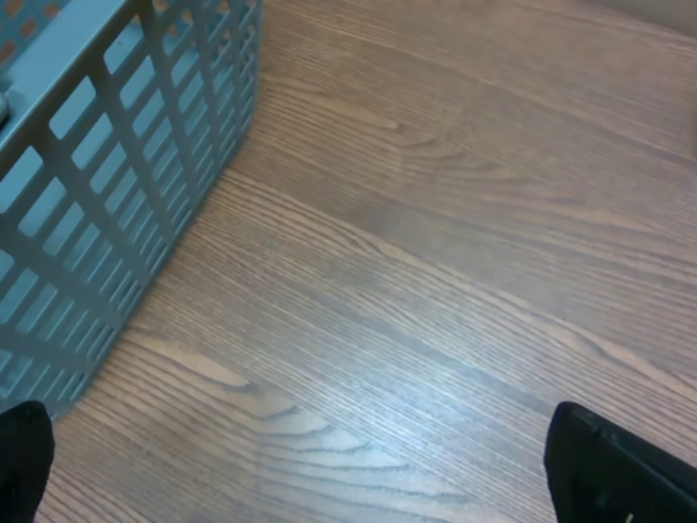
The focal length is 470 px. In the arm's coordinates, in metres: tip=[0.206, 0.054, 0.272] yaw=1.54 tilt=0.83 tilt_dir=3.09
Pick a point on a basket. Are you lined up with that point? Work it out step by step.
Basket: pixel (3, 240)
Going straight down, the gripper lands at: (278, 442)
Gap right in the picture ≈ -0.107 m
Gap up in the picture ≈ 0.069 m
Picture right, in the arm's axes = (cos(yaw), sin(yaw)) = (cos(1.54), sin(1.54)) = (0.031, 1.000)
Picture up, in the arm's axes = (-sin(yaw), cos(yaw)) = (-1.000, 0.031)
Move = gap right × picture right + gap up × picture up = -0.107 × (0.031, 1.000) + 0.069 × (-1.000, 0.031) = (-0.072, -0.105) m
Target = tip + move = (0.206, 0.054) + (-0.072, -0.105) = (0.134, -0.051) m
Length of the move = √((-0.072)² + (-0.105)²) = 0.127 m
Lined up (within 0.02 m)? 0.127 ≥ 0.02, so no
